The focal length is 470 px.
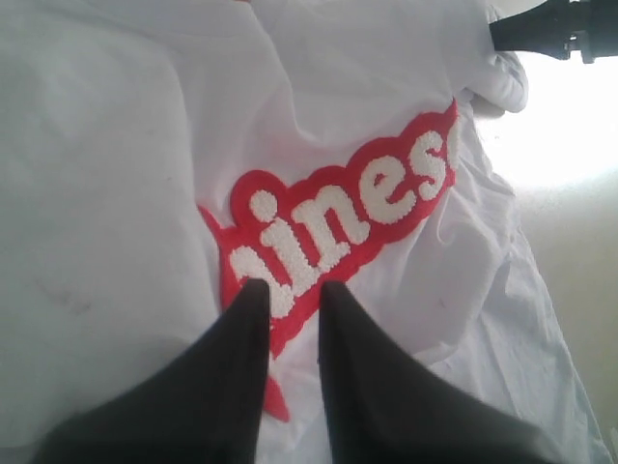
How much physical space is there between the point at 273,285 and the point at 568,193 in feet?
1.312

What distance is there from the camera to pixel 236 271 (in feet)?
0.775

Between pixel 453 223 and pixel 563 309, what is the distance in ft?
0.627

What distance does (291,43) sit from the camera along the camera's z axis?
0.284 m

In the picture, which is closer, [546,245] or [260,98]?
[260,98]

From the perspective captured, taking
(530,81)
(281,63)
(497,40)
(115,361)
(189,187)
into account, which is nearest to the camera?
(115,361)

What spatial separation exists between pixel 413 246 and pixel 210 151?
0.159 m

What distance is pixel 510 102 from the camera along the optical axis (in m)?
0.447

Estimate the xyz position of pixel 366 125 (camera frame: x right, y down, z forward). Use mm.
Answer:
(39, -56, 310)

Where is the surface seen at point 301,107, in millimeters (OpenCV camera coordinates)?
(-3, -61, 283)

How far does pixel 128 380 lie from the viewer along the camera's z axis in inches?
7.35

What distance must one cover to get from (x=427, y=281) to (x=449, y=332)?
0.035 meters

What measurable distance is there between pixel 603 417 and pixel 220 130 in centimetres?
49.0

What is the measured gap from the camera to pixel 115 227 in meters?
0.196

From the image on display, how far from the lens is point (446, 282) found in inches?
13.02

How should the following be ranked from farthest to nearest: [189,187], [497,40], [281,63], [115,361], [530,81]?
[530,81]
[497,40]
[281,63]
[189,187]
[115,361]

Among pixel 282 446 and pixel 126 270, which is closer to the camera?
pixel 126 270

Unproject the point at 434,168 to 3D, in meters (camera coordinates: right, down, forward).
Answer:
(0.082, -0.027, 0.306)

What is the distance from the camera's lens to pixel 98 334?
18.3 centimetres

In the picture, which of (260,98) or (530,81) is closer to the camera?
(260,98)

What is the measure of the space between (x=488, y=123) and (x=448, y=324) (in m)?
0.204

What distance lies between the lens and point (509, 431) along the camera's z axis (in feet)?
0.213

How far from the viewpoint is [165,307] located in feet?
0.656
